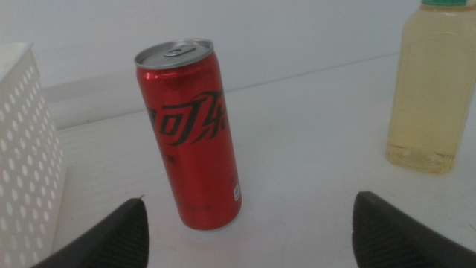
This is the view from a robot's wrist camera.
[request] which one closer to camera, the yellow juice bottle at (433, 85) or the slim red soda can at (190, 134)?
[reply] The slim red soda can
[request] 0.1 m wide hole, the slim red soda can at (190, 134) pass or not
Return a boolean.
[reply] True
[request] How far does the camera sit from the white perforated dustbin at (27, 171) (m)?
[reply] 0.267 m
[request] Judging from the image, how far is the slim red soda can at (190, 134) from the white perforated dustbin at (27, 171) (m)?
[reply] 0.148 m
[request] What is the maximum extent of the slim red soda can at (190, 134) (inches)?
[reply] 5.9 in
